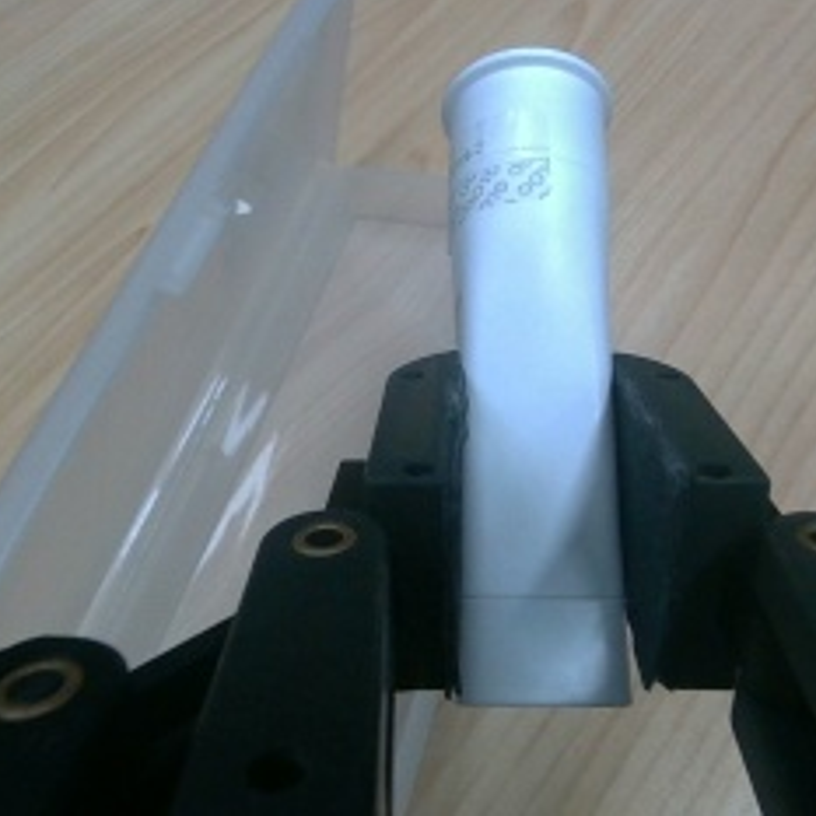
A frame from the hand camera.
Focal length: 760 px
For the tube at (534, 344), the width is 1.8 centimetres.
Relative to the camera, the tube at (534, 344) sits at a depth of 9.6 centimetres.
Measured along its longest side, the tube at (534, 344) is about 8.7 centimetres.
